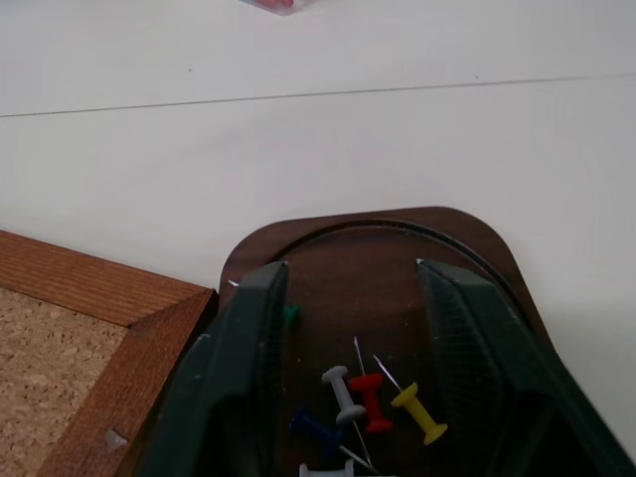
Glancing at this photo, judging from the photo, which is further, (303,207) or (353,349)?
(303,207)

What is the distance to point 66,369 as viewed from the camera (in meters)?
0.11

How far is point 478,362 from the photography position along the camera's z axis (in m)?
0.07

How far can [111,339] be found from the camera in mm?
114

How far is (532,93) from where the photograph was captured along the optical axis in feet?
0.62

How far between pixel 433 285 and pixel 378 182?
74 mm

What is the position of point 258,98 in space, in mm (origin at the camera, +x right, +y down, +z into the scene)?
(-29, -73, 203)

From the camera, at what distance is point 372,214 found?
142 millimetres

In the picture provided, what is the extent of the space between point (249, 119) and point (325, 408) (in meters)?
0.14

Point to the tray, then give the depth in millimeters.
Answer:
[466,244], 131 millimeters

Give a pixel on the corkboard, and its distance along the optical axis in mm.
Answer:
(60,358), 112 mm

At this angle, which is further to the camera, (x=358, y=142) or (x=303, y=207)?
(x=358, y=142)

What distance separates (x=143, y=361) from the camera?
0.355 feet

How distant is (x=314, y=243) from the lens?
13.4 cm

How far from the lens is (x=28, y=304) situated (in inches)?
4.89

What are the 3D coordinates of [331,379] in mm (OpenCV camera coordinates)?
(5, 38, 107)

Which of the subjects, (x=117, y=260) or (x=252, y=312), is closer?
(x=252, y=312)

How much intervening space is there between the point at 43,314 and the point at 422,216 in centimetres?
13.0
